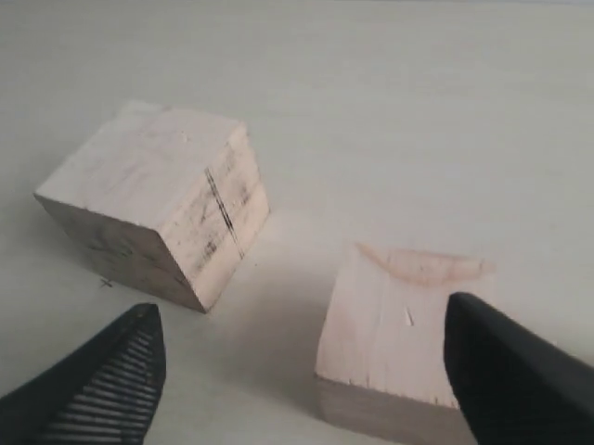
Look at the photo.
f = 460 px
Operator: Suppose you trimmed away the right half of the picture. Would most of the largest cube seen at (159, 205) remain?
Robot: yes
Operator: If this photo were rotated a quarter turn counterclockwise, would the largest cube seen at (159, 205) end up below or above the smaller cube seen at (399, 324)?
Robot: below
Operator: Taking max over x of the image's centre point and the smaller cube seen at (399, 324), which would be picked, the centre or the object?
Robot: the object
